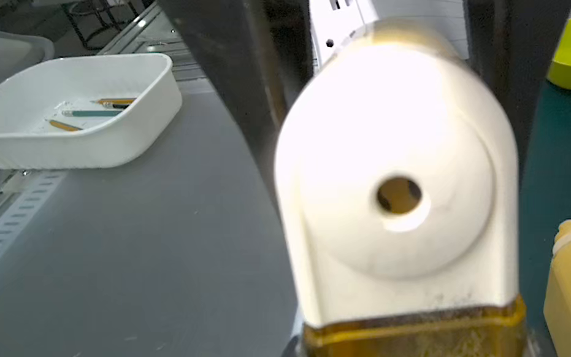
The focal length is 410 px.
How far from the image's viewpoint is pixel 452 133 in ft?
0.211

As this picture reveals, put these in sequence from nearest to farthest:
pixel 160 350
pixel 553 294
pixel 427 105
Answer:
pixel 427 105
pixel 553 294
pixel 160 350

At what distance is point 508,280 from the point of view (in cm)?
7.5

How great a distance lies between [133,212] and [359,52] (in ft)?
1.613

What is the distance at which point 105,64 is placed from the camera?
703 mm

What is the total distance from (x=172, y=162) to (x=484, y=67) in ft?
1.728

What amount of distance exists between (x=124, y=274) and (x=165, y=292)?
0.178 feet

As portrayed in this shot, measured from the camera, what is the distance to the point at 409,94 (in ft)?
0.212

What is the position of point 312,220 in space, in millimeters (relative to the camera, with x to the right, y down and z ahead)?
(5, 7, 76)

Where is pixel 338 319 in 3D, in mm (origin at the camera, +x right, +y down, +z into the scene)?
(11, 26, 86)

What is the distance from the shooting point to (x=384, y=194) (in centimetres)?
7.3

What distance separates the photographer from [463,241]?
71 mm

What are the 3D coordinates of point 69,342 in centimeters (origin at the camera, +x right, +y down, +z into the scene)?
(-16.7, 12.2, 43.5)

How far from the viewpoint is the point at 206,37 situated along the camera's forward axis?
0.084 metres

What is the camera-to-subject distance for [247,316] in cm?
39.0

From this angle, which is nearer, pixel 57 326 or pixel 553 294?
pixel 553 294

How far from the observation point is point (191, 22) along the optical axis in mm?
83

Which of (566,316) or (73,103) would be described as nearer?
(566,316)

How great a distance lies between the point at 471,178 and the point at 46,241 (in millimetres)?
546

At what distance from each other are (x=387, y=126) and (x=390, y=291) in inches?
1.26

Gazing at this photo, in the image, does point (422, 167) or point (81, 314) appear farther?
point (81, 314)

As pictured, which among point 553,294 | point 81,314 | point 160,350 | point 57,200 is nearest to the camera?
point 553,294
